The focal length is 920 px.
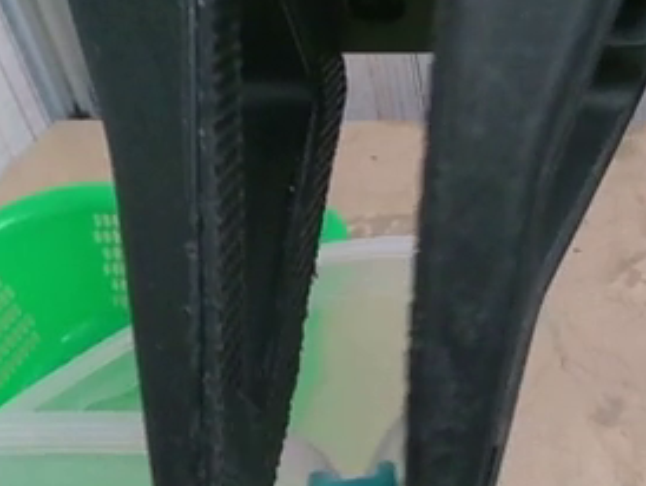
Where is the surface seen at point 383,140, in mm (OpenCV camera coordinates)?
(52, -86, 789)

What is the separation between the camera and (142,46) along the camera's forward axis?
7.5 cm

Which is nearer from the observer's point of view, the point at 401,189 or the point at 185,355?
the point at 185,355

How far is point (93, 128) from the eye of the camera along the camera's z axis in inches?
36.56

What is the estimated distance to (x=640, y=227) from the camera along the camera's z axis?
2.052 feet

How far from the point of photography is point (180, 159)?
0.07m

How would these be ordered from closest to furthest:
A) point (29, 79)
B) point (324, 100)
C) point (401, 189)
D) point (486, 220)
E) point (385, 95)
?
point (486, 220), point (324, 100), point (401, 189), point (385, 95), point (29, 79)

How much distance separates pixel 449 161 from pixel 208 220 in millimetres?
20

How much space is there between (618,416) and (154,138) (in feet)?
1.53

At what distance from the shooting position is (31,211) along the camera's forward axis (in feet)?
2.01

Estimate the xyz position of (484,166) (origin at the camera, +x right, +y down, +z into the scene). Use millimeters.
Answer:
(12, -6, 67)

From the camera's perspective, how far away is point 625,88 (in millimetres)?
109

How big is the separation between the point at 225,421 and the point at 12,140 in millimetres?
910

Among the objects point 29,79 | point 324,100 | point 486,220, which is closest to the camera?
point 486,220

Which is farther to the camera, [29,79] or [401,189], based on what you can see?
[29,79]

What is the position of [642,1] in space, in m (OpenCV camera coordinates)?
(0.037, -0.028, 0.107)

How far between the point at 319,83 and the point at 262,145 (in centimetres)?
1.3

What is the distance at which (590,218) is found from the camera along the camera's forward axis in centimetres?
64.4

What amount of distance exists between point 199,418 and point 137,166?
2.1 cm

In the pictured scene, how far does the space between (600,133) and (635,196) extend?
583 millimetres

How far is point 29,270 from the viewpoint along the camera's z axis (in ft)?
2.04

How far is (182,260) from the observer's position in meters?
0.07

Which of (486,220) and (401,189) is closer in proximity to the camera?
(486,220)
